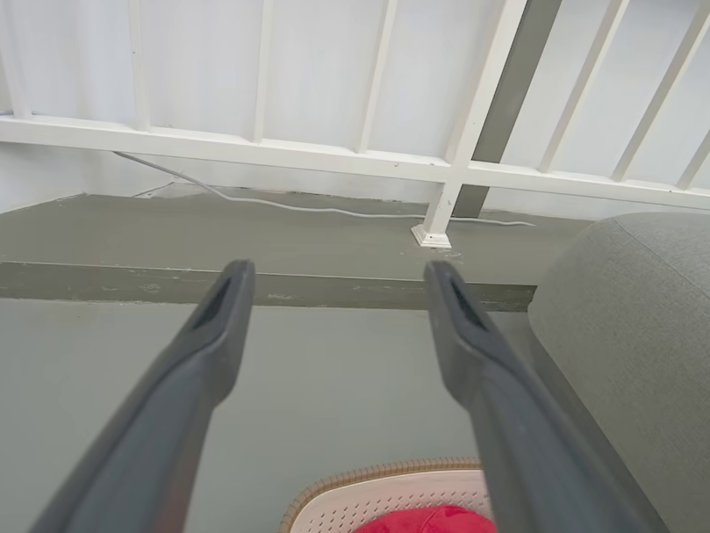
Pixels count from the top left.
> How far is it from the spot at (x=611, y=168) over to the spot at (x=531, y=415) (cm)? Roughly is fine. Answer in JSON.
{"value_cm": 118}
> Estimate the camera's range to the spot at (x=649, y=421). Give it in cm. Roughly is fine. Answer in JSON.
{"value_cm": 50}
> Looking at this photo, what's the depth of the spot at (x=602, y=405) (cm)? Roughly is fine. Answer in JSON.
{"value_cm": 56}
